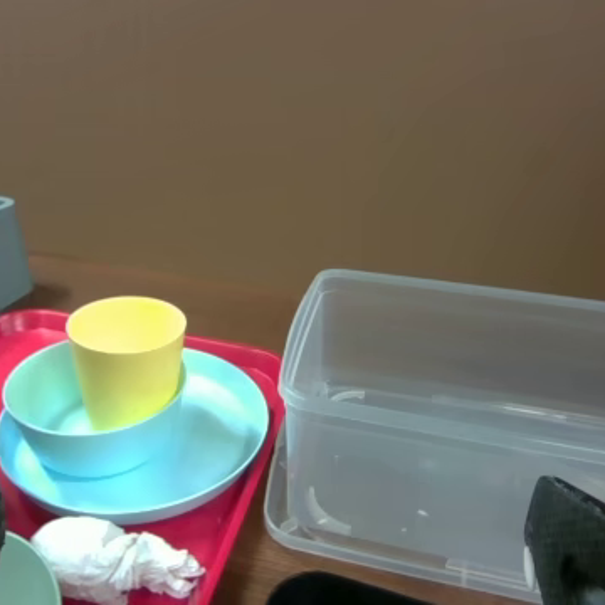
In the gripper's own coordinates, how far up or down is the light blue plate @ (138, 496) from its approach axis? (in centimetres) It's 17.7 centimetres down in the gripper's frame.
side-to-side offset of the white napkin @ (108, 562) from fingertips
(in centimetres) 7.7 centimetres to the left, approximately.
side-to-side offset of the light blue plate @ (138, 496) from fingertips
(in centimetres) 7.9 centimetres to the left, approximately.
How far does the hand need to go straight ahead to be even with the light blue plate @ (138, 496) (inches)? About 7.2 inches.
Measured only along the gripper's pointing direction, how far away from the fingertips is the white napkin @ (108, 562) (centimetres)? I'd say 11.5 centimetres.
